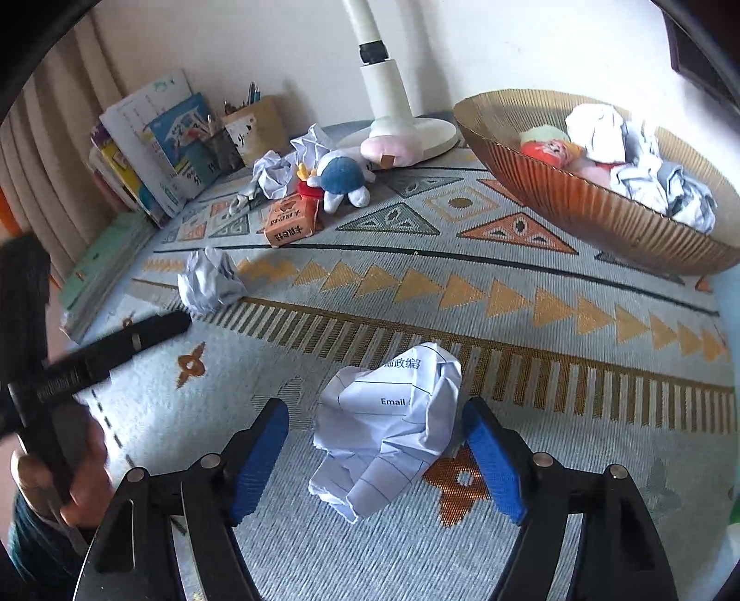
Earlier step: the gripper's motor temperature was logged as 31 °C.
Query: distance from camera to the soft toy seen at <551, 144>? (Unit: inches) Return JSON.
Result: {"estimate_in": 5.7}
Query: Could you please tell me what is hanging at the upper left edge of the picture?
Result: It is a beige-brown curtain.
Query: Does the bowl seen at <578, 199> sit beyond the 2 inches mark from the camera? Return JSON.
Result: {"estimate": true}
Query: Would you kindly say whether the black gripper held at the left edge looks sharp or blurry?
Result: It looks blurry.
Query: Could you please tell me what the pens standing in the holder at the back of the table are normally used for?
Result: Writing or drawing.
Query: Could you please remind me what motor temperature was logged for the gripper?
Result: 31 °C.
